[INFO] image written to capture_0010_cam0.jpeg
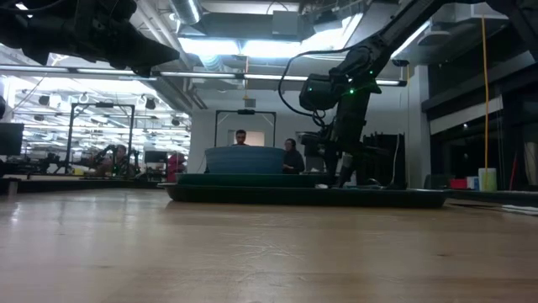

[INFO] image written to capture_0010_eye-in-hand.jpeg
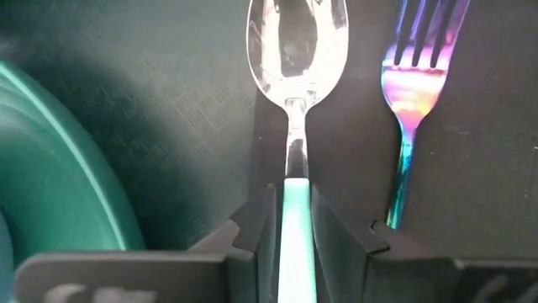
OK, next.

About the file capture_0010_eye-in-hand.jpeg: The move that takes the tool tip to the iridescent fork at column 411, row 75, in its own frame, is 4.1 cm right, 4.6 cm up and 0.6 cm forward.
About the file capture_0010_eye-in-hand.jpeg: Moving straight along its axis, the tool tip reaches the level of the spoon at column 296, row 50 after 1.2 cm.
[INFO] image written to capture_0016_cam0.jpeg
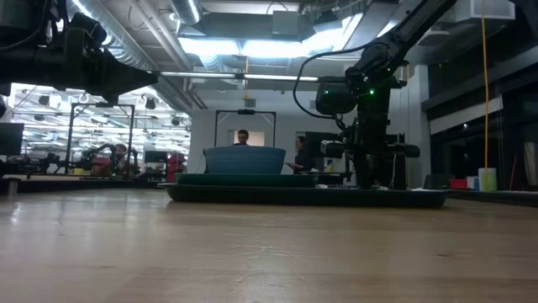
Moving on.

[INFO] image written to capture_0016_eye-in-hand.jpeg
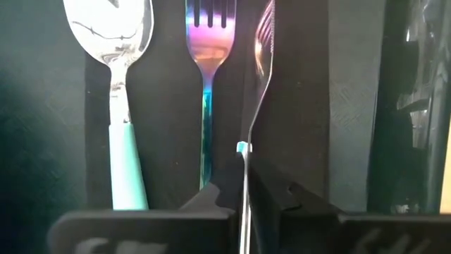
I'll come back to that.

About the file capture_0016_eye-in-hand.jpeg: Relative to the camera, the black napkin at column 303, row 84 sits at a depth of 11.0 cm.
